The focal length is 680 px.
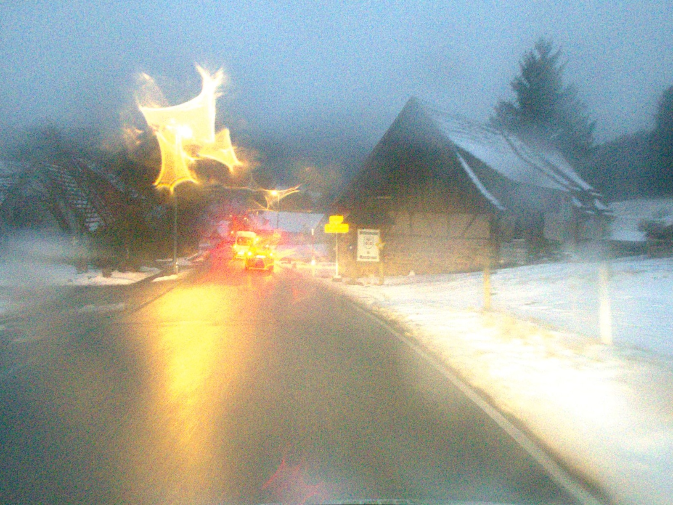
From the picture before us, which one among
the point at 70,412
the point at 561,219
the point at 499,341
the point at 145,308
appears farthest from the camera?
the point at 561,219

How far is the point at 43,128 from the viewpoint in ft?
111

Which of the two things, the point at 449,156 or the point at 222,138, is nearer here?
the point at 449,156

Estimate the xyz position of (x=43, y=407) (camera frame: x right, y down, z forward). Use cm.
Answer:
(-281, 142, 663)

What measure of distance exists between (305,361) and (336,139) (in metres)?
22.5

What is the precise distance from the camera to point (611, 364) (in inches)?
301

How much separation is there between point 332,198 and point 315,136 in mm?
2751

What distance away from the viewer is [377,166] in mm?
34792

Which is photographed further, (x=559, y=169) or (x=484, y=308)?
(x=559, y=169)

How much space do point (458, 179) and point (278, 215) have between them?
8.79 m

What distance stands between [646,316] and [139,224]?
99.4 ft

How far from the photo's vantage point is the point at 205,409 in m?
6.50

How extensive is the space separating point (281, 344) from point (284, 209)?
20748 millimetres

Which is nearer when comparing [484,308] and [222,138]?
[484,308]

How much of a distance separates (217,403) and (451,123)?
30.9 m

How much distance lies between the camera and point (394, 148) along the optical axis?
3427 centimetres

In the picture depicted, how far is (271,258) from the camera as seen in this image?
133 ft

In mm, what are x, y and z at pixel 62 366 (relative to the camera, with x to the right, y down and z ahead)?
(-3477, 1380, 8754)

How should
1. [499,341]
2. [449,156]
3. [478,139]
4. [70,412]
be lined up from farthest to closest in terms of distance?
[478,139] → [449,156] → [499,341] → [70,412]

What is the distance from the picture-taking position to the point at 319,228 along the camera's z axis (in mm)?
30969

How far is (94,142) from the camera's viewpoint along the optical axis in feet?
108

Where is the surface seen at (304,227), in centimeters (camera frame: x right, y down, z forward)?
(-144, -109, 3095)

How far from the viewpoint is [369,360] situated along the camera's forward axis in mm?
9133
